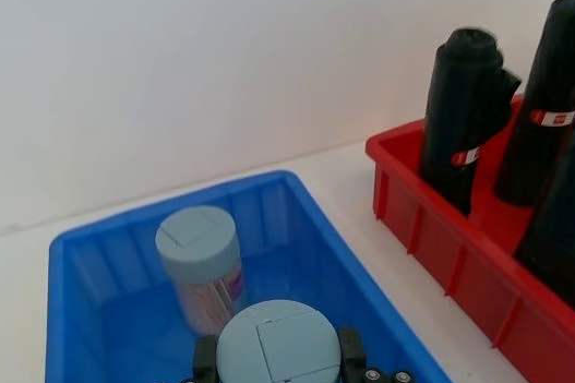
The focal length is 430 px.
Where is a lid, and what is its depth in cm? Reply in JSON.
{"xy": [196, 240], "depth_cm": 25.2}
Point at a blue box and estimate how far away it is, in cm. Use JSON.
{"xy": [121, 339], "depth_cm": 29.8}
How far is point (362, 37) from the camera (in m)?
0.40
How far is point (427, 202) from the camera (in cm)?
28.6
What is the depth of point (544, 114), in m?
0.30
